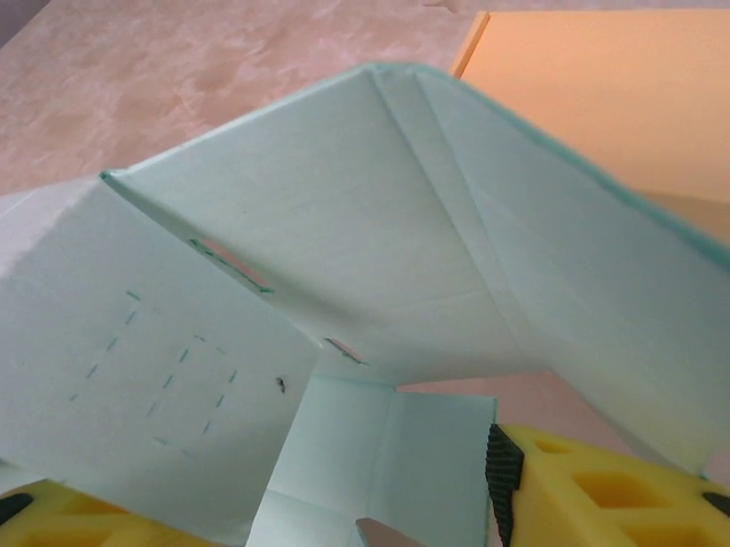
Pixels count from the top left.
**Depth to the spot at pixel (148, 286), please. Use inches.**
That's 2.6in.

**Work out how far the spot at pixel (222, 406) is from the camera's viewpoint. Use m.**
Around 0.073m.

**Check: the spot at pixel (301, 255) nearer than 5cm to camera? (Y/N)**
N

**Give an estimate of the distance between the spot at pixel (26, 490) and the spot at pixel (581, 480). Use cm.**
Looks like 8.3cm.

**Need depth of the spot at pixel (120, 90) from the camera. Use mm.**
That's 381mm.

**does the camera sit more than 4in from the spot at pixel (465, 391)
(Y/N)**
Y

